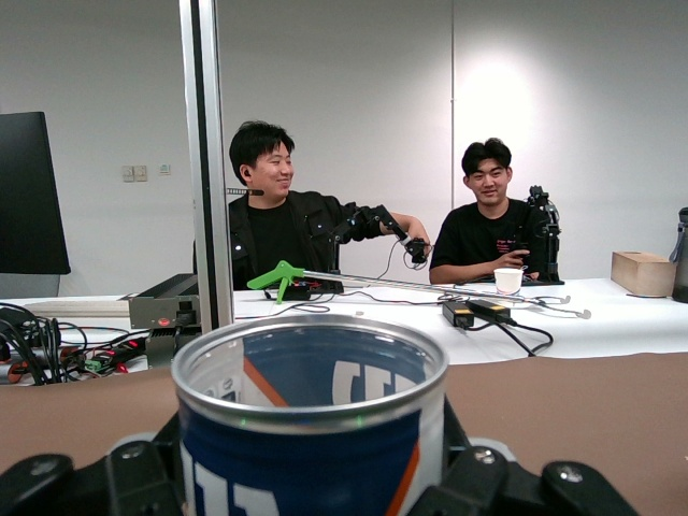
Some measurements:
Operator: In the end effector's frame, what's the up/down move from the current aim to the can located at column 312, row 414 (cm)? Round it. Write numbers in words.
Robot: three centimetres up
